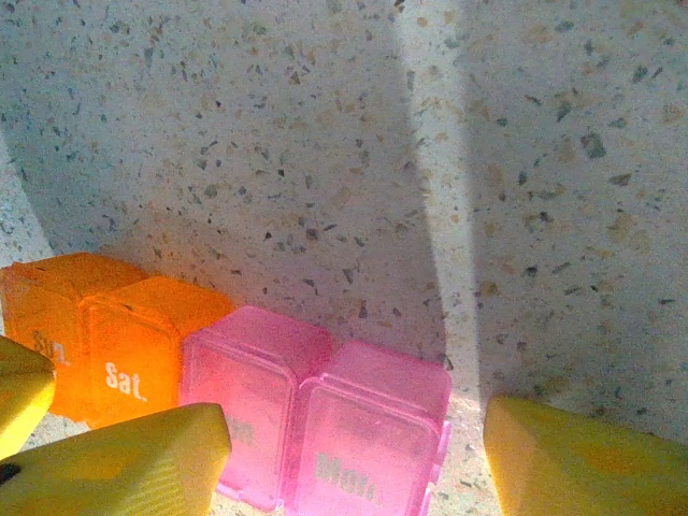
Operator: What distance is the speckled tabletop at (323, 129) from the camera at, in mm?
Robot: roughly 91 mm
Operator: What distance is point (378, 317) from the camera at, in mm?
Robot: roughly 97 mm
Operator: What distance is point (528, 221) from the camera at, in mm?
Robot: roughly 81 mm
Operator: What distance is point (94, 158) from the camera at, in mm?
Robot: roughly 116 mm
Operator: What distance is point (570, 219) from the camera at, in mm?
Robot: roughly 78 mm
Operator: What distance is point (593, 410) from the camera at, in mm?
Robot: roughly 85 mm
